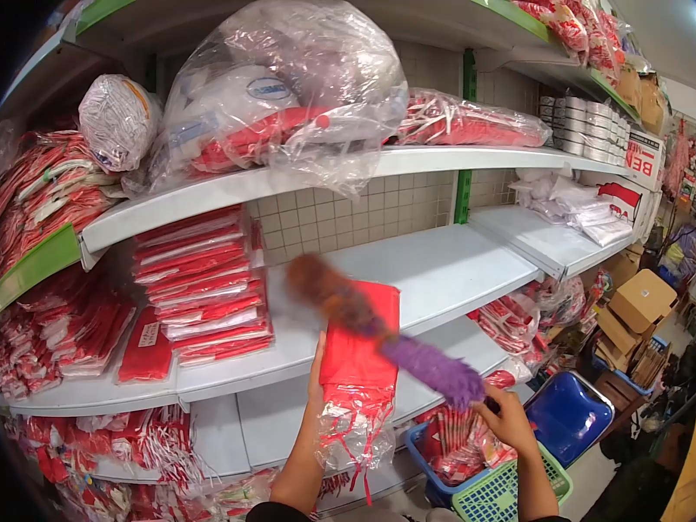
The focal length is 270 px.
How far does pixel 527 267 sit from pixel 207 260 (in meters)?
0.720

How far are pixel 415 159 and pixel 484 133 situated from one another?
195 mm

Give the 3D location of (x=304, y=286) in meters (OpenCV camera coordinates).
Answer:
(-0.064, 0.037, 0.391)

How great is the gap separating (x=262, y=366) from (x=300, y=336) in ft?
0.299

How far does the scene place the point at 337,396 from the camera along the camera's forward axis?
32.1 cm

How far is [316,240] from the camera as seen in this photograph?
0.740m

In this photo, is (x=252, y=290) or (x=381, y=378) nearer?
(x=381, y=378)

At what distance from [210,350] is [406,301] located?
1.244ft

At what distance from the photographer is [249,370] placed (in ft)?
1.312

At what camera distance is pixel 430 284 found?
1.825 ft

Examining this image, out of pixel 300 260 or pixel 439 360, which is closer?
pixel 439 360

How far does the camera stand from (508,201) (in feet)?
3.236

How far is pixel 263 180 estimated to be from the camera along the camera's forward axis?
0.857ft

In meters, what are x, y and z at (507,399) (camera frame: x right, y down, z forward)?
(0.219, 0.199, 0.291)

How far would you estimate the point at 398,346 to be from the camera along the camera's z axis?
0.359m

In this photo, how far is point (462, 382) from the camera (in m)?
0.321

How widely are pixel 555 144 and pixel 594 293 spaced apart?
0.935 metres

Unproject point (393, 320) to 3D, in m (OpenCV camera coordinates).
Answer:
(0.073, 0.098, 0.429)

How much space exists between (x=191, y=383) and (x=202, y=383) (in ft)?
0.076

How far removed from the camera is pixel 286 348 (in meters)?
0.445
